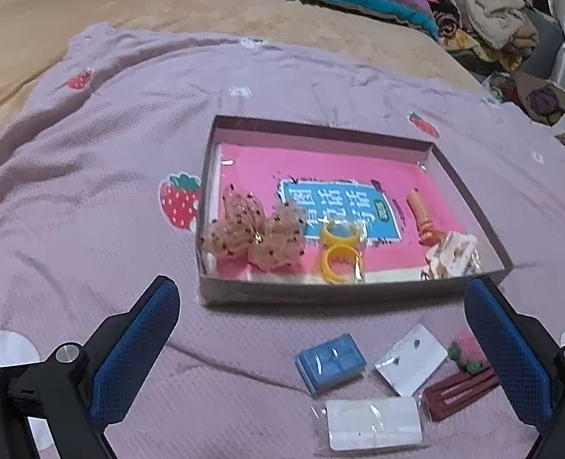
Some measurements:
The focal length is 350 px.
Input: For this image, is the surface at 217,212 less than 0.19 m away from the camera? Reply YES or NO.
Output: NO.
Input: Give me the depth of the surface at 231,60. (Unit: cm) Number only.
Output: 55.8
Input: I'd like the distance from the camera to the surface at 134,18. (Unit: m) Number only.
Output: 0.702
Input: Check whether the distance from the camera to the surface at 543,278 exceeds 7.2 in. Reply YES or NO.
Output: YES.
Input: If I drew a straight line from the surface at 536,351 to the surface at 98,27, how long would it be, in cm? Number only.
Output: 77.5
